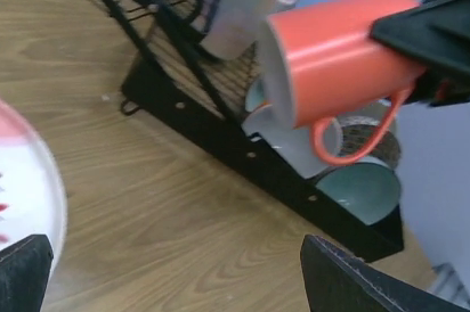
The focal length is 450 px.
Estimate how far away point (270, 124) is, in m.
0.507
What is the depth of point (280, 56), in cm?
30.0
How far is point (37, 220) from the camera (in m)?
0.319
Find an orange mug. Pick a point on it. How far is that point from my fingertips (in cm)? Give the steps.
Where the fingertips would meet: pixel (174, 246), depth: about 14.9 cm
Orange mug: pixel (325, 70), depth: about 28.6 cm
Forward = object depth - fingertip depth = 28.6 - 14.9 = 13.7 cm
Right of the fingertips: about 9.1 cm
Down from the fingertips: about -9.6 cm
Straight-line distance = sqrt(forward^2 + right^2 + down^2) = sqrt(13.7^2 + 9.1^2 + (-9.6)^2) = 19.0 cm
